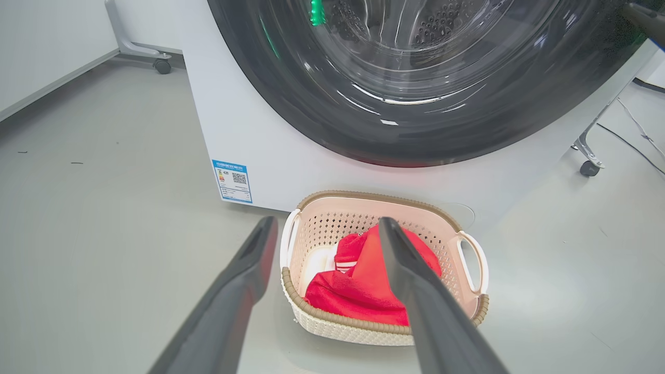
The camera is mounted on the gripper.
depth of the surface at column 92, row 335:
30 centimetres
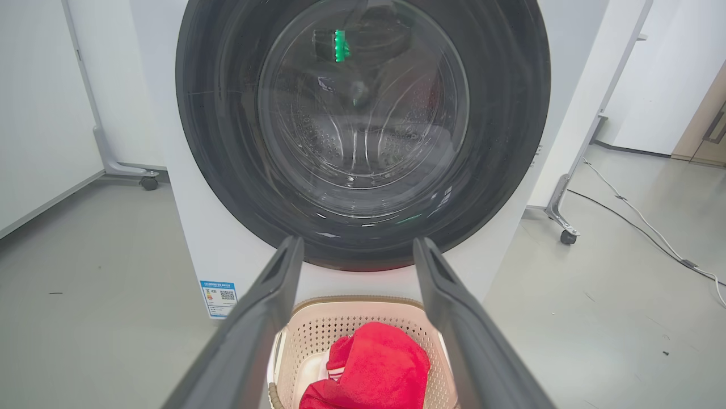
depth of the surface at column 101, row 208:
80 centimetres
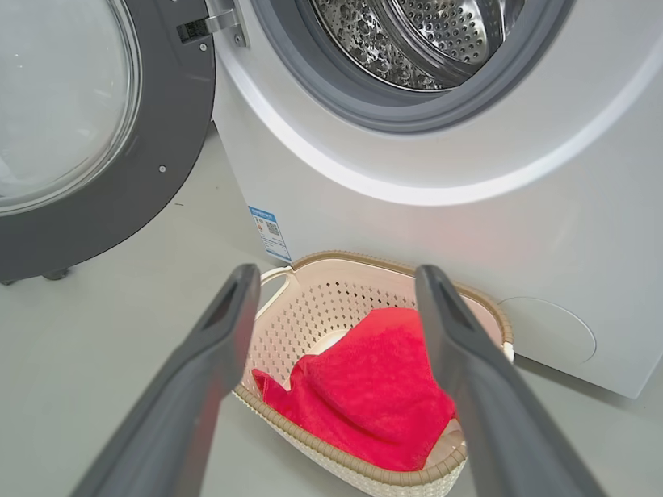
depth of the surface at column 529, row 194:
36 centimetres
